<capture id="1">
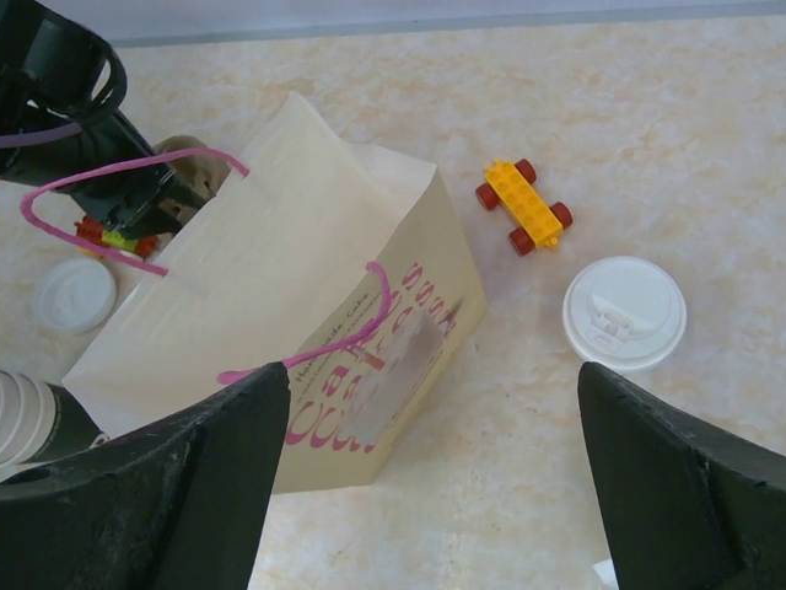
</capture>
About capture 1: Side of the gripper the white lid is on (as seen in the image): right
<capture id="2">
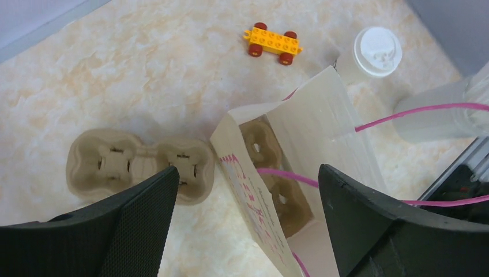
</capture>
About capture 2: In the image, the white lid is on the right.
